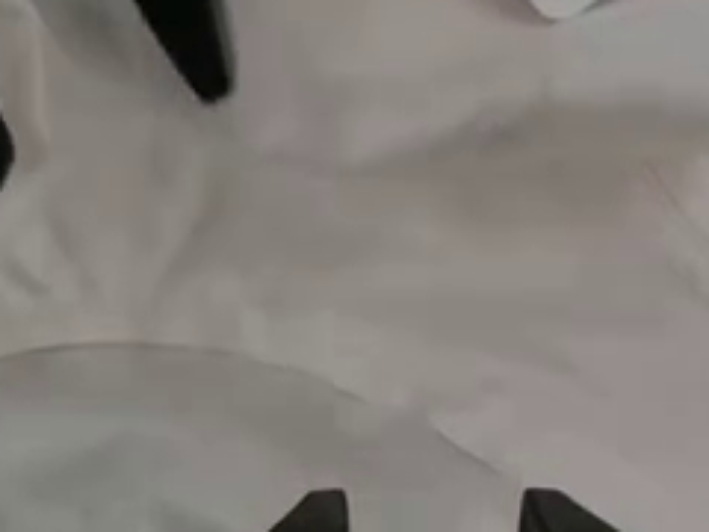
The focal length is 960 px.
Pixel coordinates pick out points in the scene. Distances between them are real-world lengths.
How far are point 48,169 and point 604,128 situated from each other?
0.376 feet

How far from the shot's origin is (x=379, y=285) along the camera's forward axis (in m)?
0.19

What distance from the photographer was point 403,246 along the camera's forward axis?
196 millimetres

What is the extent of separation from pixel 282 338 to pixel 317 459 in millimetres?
25

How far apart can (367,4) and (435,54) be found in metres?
0.02

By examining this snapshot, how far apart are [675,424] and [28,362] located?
0.13 m

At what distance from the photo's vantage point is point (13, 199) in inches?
7.96

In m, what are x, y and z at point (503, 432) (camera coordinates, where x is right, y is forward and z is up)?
(0.029, 0.187, -0.033)

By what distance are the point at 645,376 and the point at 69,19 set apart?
0.14 m

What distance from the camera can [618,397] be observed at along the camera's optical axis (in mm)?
187

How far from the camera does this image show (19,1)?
8.20 inches

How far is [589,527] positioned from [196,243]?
0.12 m

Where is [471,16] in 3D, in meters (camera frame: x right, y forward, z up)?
(0.023, 0.194, 0.048)

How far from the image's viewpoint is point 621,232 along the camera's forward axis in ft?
0.64

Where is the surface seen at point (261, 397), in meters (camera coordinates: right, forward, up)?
(-0.019, 0.191, -0.027)

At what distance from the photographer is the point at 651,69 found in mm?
191

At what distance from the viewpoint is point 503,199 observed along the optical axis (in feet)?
0.65

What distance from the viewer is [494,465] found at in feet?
0.61
